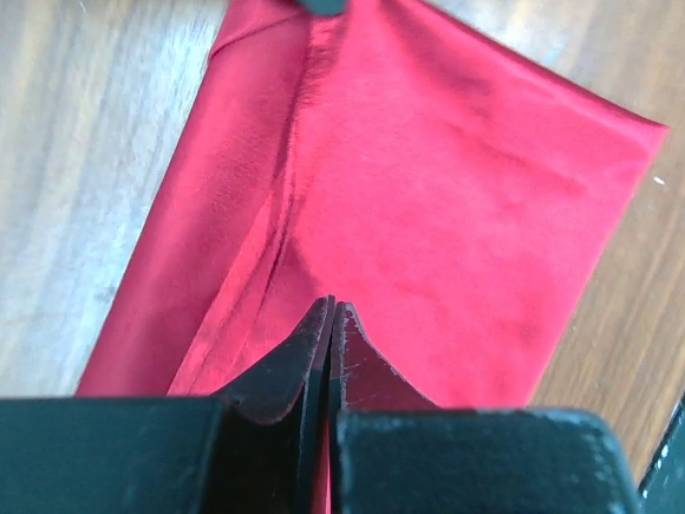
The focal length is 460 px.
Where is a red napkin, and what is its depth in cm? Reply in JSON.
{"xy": [372, 156], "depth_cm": 18.5}
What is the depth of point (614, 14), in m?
0.197
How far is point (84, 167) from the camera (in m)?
0.168
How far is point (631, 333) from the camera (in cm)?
22.8
